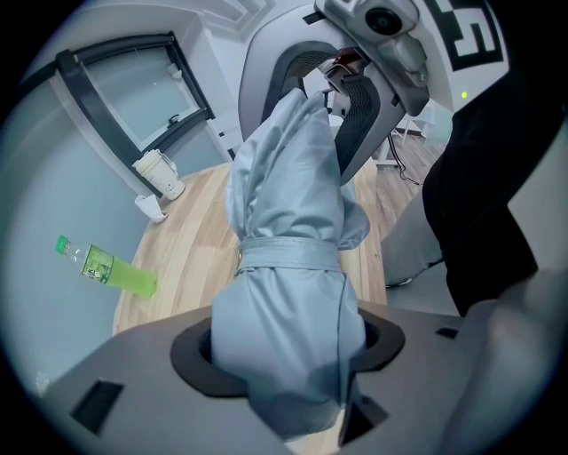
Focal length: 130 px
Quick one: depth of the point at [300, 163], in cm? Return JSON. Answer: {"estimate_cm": 8.3}
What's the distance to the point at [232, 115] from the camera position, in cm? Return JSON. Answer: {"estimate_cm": 64.8}
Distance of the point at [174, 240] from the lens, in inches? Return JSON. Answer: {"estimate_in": 11.3}
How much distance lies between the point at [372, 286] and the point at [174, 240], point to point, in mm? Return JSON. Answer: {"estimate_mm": 431}
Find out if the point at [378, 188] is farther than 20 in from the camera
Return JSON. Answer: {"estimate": true}
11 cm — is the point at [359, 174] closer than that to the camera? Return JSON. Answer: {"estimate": false}
